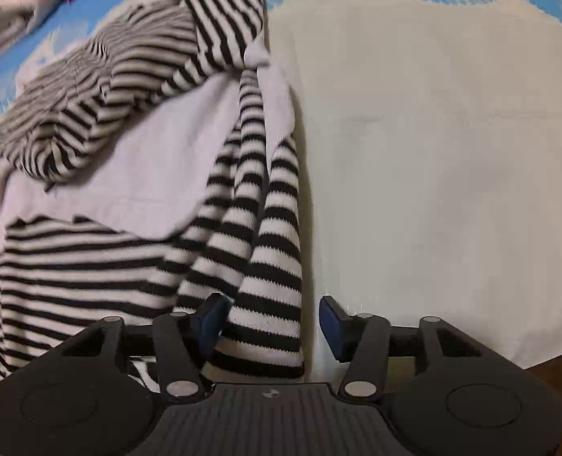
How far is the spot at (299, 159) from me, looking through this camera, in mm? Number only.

218

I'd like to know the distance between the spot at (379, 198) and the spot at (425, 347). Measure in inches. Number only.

6

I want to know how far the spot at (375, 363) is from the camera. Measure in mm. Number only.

68

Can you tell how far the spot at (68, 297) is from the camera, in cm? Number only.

21

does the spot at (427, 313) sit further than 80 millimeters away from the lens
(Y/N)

Y

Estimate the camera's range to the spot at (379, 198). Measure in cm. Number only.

20

